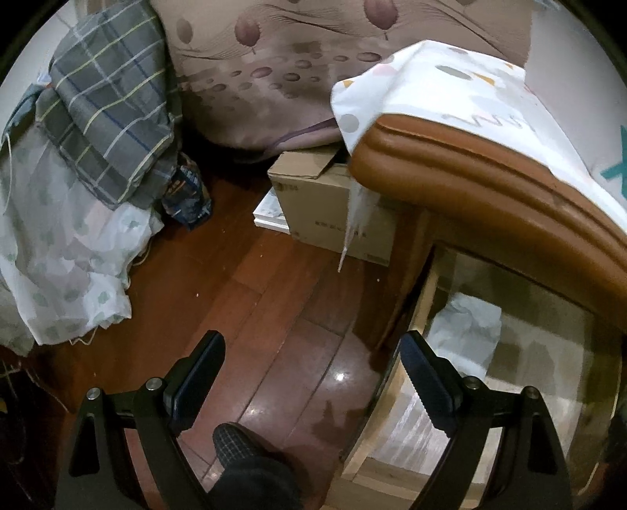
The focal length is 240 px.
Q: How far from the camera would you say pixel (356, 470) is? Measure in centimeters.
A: 13.8 cm
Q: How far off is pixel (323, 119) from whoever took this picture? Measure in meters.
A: 0.459 m
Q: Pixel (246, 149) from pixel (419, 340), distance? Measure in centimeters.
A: 66.8 cm
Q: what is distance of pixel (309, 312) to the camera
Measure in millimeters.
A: 556 mm
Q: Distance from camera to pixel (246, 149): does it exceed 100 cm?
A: no
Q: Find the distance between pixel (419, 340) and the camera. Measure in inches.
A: 3.7 in
